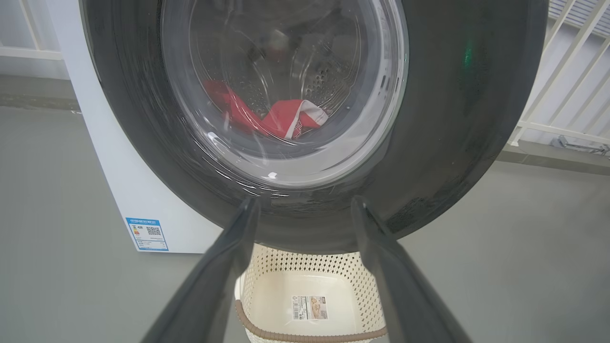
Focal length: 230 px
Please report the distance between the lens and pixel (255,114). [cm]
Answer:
47.7 centimeters
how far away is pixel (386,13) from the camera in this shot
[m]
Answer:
0.329 meters
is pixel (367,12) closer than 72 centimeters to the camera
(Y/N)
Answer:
Y
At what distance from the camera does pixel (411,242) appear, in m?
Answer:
0.783 meters
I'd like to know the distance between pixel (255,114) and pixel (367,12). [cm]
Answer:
26.3 centimeters
